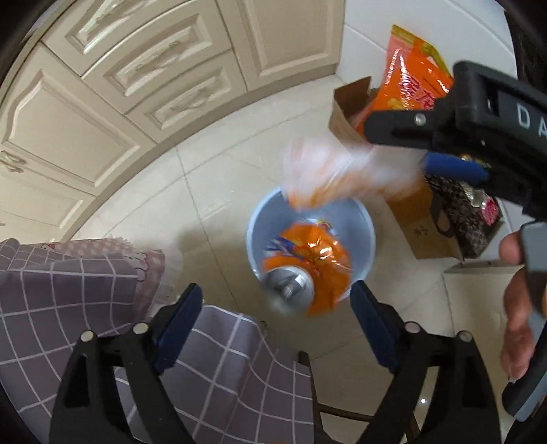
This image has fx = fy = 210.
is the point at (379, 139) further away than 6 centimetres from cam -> Yep
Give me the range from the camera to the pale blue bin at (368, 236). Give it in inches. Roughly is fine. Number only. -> 15
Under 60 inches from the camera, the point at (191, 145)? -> Yep
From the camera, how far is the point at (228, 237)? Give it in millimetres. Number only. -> 685
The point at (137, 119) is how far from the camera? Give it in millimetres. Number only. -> 527
